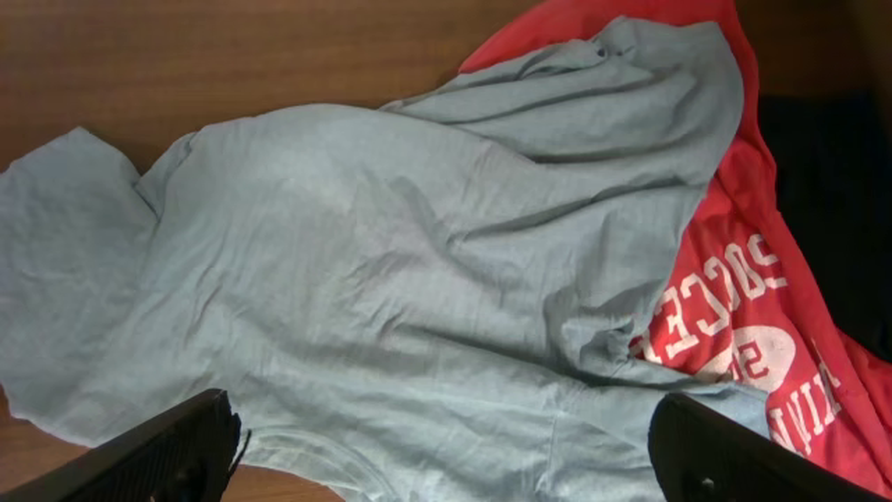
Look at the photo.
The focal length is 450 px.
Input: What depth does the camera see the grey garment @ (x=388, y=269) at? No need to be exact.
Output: Approximately 400 mm.
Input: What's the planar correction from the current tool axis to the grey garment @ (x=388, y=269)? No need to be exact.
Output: 50 mm to the left, then 111 mm down.
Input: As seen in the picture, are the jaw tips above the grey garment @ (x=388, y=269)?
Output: No.
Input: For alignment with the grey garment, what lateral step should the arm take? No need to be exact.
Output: 50 mm to the left.
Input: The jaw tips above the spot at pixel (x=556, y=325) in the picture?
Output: No.
